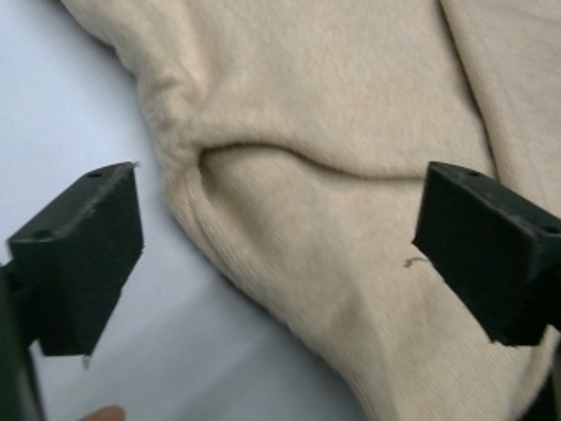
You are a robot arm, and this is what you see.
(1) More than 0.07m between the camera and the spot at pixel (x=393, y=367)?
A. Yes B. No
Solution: A.
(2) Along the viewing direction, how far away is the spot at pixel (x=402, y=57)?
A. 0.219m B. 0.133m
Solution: A.
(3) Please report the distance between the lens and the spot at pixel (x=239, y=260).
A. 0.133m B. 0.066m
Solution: A.
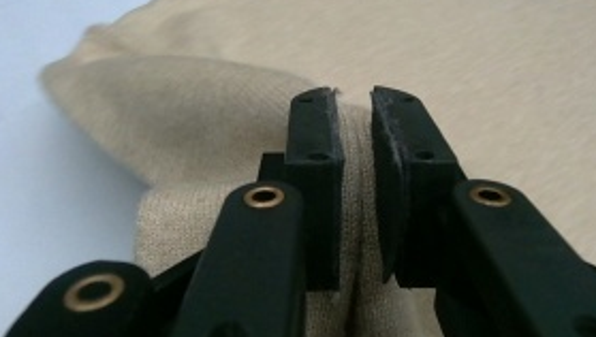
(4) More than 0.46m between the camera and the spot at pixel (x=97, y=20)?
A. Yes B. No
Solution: B.
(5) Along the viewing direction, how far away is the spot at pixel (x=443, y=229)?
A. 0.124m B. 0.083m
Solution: B.
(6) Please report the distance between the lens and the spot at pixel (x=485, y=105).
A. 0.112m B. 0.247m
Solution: B.
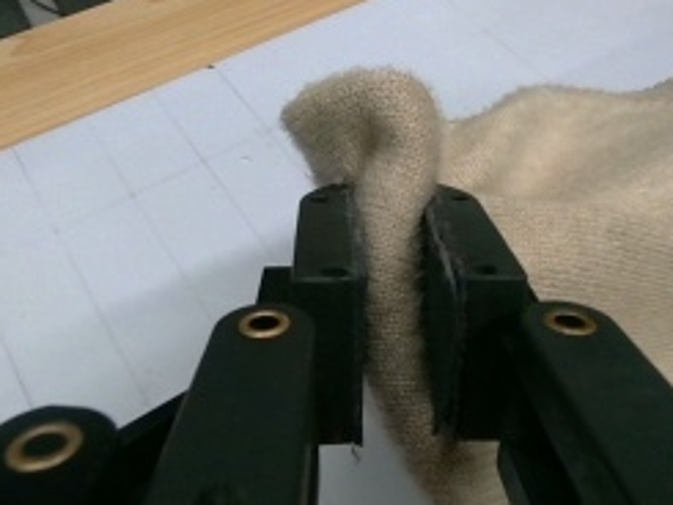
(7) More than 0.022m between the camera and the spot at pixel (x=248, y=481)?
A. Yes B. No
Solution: A.
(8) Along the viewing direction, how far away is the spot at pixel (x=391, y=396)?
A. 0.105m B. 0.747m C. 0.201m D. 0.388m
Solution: A.
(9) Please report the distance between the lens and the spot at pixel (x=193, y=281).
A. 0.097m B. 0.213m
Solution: B.
